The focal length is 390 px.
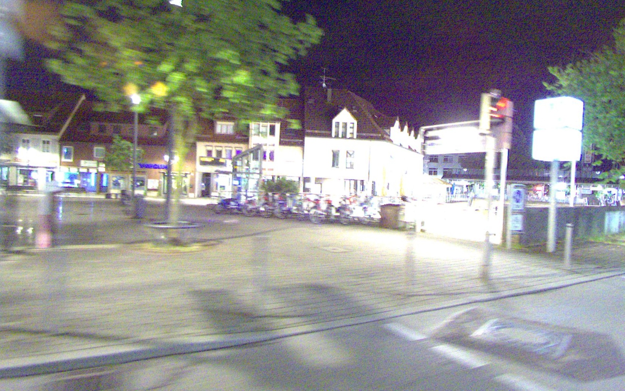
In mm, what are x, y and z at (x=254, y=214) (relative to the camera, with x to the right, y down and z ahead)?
(-2596, 824, 17271)

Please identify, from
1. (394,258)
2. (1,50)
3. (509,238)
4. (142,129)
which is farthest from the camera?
(142,129)

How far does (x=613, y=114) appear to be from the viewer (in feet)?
40.4

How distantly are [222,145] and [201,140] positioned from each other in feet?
7.95

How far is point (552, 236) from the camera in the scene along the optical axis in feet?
39.5

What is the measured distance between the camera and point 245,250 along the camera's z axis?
8.20 meters

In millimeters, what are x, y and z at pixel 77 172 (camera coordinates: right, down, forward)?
(-26421, -2470, 43594)

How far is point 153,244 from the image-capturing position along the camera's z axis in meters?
8.50

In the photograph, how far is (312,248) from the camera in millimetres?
8756

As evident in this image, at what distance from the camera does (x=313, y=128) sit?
44776 mm

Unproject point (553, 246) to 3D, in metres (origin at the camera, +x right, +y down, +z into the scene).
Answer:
(6.40, 1.30, 10.40)

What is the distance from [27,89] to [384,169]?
44.3 m

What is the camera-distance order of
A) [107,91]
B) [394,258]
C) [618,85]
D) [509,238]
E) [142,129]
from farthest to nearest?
[142,129] > [618,85] > [509,238] > [107,91] > [394,258]

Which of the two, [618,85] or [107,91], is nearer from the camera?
[107,91]

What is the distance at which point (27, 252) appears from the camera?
6.94 m

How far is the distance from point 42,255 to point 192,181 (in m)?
39.0

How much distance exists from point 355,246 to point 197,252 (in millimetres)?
3762

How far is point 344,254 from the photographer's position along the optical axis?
8.29 m

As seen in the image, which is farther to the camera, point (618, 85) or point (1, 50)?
point (618, 85)

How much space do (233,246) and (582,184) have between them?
8365 centimetres

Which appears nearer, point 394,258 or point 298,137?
point 394,258

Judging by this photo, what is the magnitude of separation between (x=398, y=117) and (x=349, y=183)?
11.5m

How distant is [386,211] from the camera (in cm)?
1445
